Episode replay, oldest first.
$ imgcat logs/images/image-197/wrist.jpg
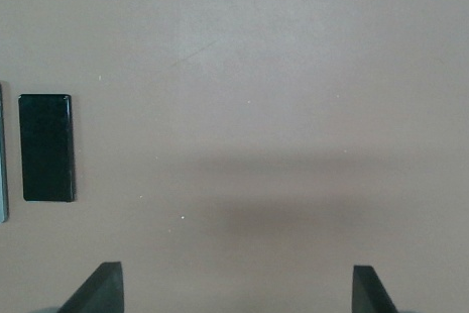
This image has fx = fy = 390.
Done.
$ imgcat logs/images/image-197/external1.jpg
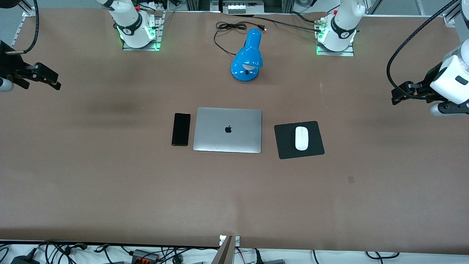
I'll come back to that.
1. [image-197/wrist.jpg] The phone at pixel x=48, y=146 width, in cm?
7.5cm
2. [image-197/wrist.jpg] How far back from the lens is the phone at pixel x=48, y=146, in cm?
56.0cm
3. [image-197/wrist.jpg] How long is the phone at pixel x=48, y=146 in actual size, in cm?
15.7cm
